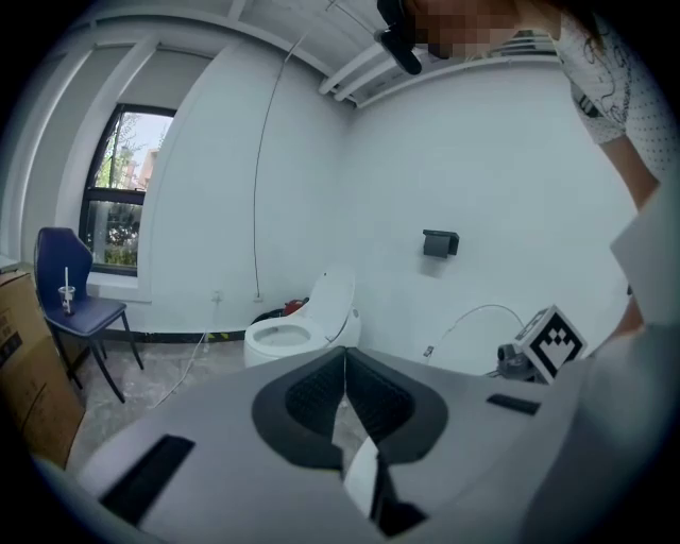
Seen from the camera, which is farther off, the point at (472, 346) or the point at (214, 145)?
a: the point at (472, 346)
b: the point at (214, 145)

b

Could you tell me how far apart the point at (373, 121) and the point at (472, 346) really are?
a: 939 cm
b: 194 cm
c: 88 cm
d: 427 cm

b

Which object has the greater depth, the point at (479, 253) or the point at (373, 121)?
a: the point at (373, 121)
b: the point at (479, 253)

a

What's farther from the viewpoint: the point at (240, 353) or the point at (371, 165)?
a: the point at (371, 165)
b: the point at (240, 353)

a

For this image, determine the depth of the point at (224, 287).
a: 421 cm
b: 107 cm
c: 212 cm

b

